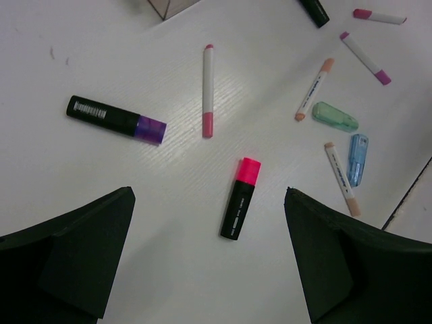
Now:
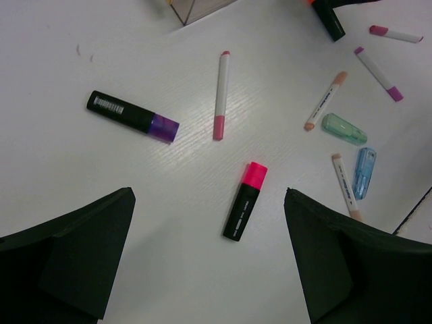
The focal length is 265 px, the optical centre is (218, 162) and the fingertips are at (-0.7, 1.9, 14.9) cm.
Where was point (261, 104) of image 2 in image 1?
[249, 97]
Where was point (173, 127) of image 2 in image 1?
[160, 128]
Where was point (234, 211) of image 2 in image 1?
[230, 210]
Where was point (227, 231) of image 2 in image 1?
[225, 230]
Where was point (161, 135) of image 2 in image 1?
[148, 138]
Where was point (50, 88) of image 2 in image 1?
[25, 96]
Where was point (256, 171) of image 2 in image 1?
[249, 167]
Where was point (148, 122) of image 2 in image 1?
[133, 125]
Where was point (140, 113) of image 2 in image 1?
[124, 115]
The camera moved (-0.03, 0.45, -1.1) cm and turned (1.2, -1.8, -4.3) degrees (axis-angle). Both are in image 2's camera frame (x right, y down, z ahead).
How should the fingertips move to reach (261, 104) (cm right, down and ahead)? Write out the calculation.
Same point in image 1: (249, 97)
Lens distortion: small
With the camera's turn undone = (249, 97) rotated by (-1.2, 1.8, 4.3) degrees = (262, 105)
Shift in x = 262 - 261 = 1 px, too small to triangulate
Depth by eye ≈ 37.8 cm
Right of the camera = (x - centre x) · depth / focal length = (261 - 218) · 37.8 / 265 = 6.1 cm
Down from the camera = (y - centre y) · depth / focal length = (104 - 162) · 37.8 / 265 = -8.3 cm
From the fingertips = (right, down, depth) - fingertips = (6.1, -8.3, 37.8) - (-0.7, 1.9, 14.9) = (6.8, -10.2, 22.9) cm
If I closed now, would that point be between the fingertips? no
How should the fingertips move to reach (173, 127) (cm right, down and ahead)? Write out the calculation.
Same point in image 1: (160, 128)
Lens distortion: small
With the camera's turn undone = (160, 128) rotated by (-1.2, 1.8, 4.3) degrees = (171, 130)
Shift in y = 130 - 127 = 3 px, too small to triangulate
Depth by eye ≈ 31.9 cm
Right of the camera = (x - centre x) · depth / focal length = (173 - 218) · 31.9 / 265 = -5.4 cm
Down from the camera = (y - centre y) · depth / focal length = (127 - 162) · 31.9 / 265 = -4.2 cm
From the fingertips = (right, down, depth) - fingertips = (-5.4, -4.2, 31.9) - (-0.7, 1.9, 14.9) = (-4.7, -6.1, 17.0) cm
If I closed now, would that point be between the fingertips? no
